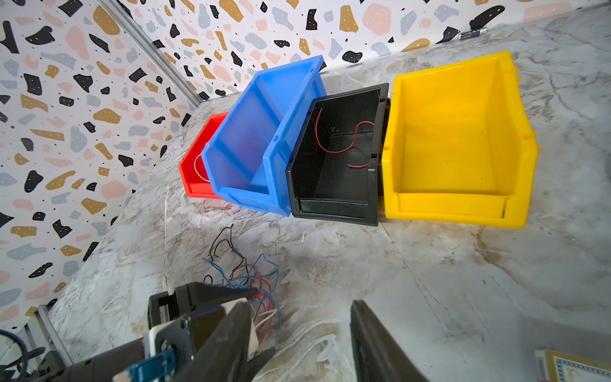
Of the point at <476, 231> and the point at <536, 275>, which sits deeper in the scene? Use a full sentence.
Answer:
In terms of distance to the camera, between the point at <476, 231> and the point at <536, 275> the larger belongs to the point at <476, 231>.
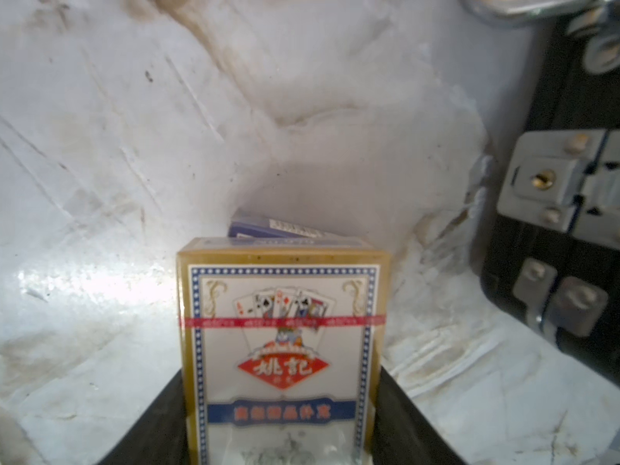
Of the point at <411, 332> and the point at <528, 20>, which sits deeper in the scene? Use a full sentence.
Answer:
In terms of distance to the camera, between the point at <411, 332> and the point at <528, 20> the larger belongs to the point at <411, 332>.
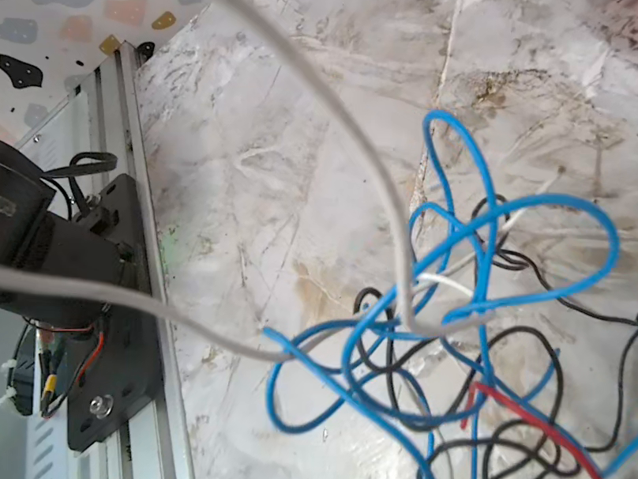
Of the point at <612, 116> and the point at <159, 105>, which sits deeper in the scene? Use a full sentence.
Answer:
In terms of distance to the camera, between the point at <612, 116> and the point at <159, 105> the larger belongs to the point at <159, 105>.
